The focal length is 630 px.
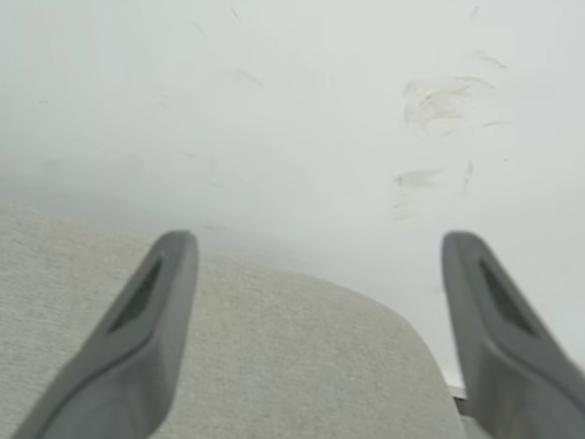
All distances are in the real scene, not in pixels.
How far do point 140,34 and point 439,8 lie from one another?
258 mm

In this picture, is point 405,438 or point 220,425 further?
point 405,438

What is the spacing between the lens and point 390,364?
461 millimetres

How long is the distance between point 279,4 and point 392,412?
337 millimetres

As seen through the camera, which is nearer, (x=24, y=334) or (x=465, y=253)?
(x=465, y=253)

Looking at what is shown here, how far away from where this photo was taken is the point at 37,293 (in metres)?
0.376

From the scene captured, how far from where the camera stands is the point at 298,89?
0.571 m

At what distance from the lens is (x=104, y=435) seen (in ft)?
0.235

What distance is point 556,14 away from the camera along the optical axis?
1.794ft

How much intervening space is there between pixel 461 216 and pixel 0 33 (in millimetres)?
485

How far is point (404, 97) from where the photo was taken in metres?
0.587

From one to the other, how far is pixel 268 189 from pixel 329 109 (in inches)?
4.25

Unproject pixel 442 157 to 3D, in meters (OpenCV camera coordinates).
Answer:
(0.153, -0.064, 0.635)

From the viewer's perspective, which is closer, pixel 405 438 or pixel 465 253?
pixel 465 253

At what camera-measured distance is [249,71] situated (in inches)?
21.87

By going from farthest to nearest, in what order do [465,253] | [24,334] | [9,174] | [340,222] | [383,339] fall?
[340,222]
[9,174]
[383,339]
[24,334]
[465,253]

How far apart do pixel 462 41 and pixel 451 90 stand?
4.9 cm

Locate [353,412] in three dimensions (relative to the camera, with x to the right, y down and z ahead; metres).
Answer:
(0.040, 0.126, 0.407)

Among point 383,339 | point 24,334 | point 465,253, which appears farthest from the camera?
point 383,339

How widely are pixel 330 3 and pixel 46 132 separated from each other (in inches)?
11.13

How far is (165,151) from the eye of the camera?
599mm

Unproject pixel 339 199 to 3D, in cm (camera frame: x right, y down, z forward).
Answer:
(4.9, -2.1, 65.5)

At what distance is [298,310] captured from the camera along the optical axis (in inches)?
18.28
